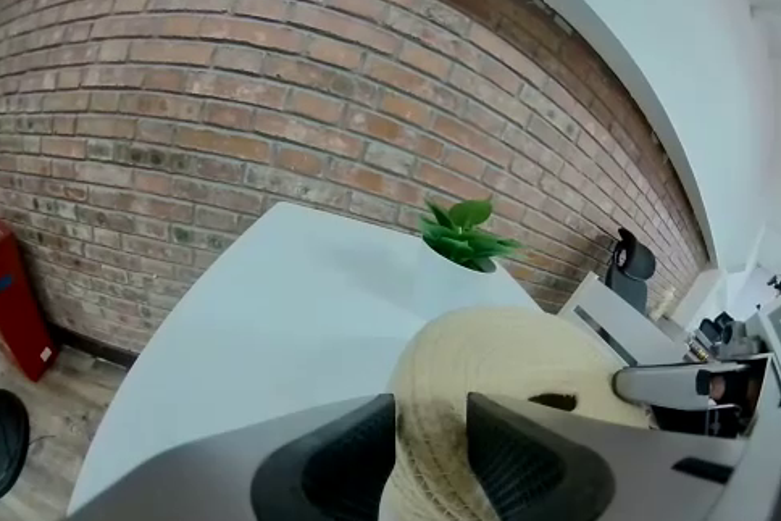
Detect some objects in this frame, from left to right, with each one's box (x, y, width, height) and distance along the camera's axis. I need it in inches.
1. green potted plant: [415, 200, 106, 118]; 11.5 in
2. black office chair: [604, 227, 53, 88]; 28.1 in

